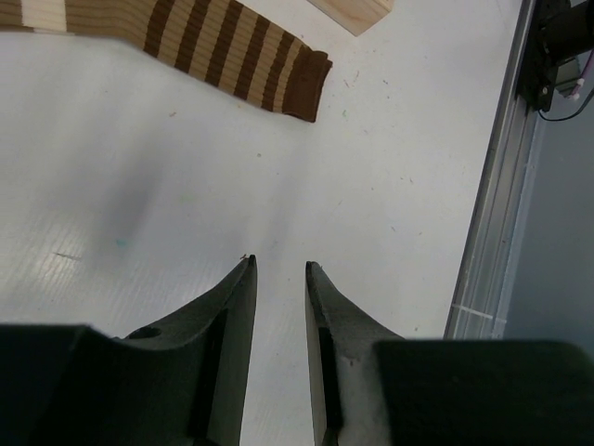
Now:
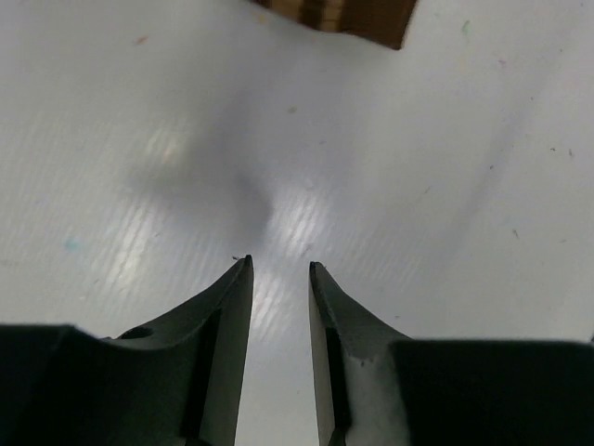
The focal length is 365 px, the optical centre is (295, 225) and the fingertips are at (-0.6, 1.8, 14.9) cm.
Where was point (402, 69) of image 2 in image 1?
[316, 133]
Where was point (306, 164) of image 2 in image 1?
[269, 187]
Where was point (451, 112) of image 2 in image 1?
[345, 157]
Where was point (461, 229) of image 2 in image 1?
[362, 227]
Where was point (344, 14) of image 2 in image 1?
[284, 104]
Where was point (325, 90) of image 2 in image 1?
[277, 144]
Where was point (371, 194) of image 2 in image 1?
[308, 205]
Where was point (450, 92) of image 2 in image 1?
[342, 146]
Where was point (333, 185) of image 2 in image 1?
[285, 199]
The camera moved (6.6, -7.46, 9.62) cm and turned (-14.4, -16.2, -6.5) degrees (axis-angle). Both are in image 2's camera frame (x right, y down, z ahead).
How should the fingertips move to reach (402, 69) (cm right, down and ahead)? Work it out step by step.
Same point in image 1: (316, 133)
Lens distortion: small
With the camera's turn undone = (316, 133) rotated by (14.4, 16.2, 6.5) degrees = (451, 26)
Shift in x = 451 − 402 = 49 px
Pixels from centre = 451 − 295 = 156 px
Depth = (focal length × move right − pixels from centre × move ahead) / shift = (365 × 6.6 − 156 × 9.62) / 49 = (2409 − 1500.72) / 49 = 908.28 / 49 = 18.5 cm
Right of the camera = (x − centre x) × depth / focal length = (402 − 295) × 18.5 / 365 = 5.4 cm
Down from the camera = (y − centre y) × depth / focal length = (69 − 225) × 18.5 / 365 = -7.9 cm
From the fingertips = (right, down, depth) − fingertips = (5.4, -7.9, 18.5) − (-0.6, 1.8, 14.9) = (6.0, -9.7, 3.6) cm
If I closed now, would that point be between the fingertips? no
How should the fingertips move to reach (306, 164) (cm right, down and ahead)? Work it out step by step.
Same point in image 1: (269, 187)
Lens distortion: small
With the camera's turn undone = (269, 187) rotated by (14.4, 16.2, 6.5) degrees = (386, 90)
Shift in x = 386 − 306 = 80 px
Pixels from centre = 386 − 295 = 91 px
Depth = (focal length × move right − pixels from centre × move ahead) / shift = (365 × 6.6 − 91 × 9.62) / 80 = (2409 − 875.42) / 80 = 1533.58 / 80 = 19.2 cm
Right of the camera = (x − centre x) × depth / focal length = (306 − 295) × 19.2 / 365 = 0.6 cm
Down from the camera = (y − centre y) × depth / focal length = (164 − 225) × 19.2 / 365 = -3.2 cm
From the fingertips = (right, down, depth) − fingertips = (0.6, -3.2, 19.2) − (-0.6, 1.8, 14.9) = (1.2, -5.0, 4.3) cm
If I closed now, would that point be between the fingertips? no
